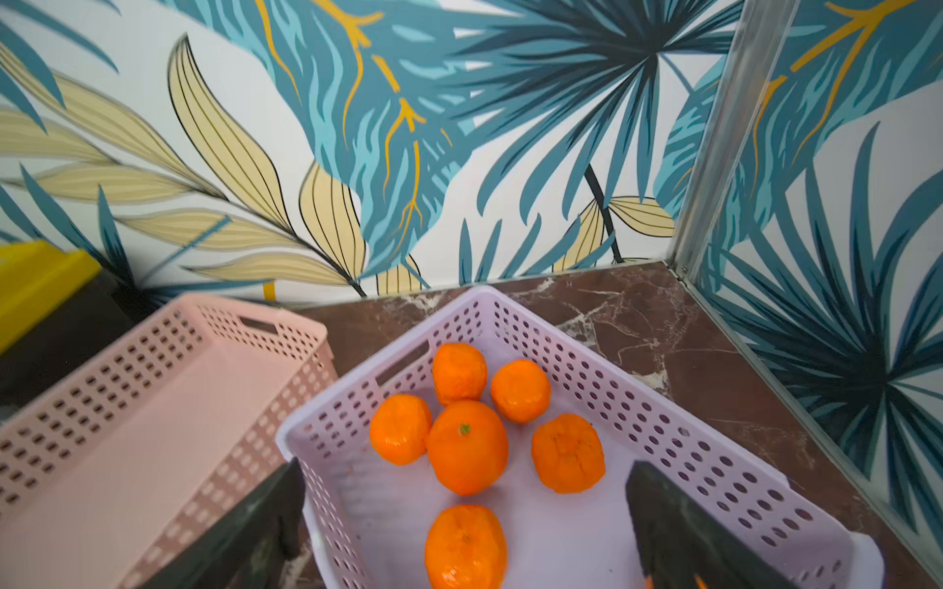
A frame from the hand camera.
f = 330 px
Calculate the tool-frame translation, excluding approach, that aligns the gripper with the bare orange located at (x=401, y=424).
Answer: Left by 6.1 centimeters, then down by 16.1 centimeters.
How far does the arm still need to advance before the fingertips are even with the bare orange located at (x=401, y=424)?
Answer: 16.7 centimeters.
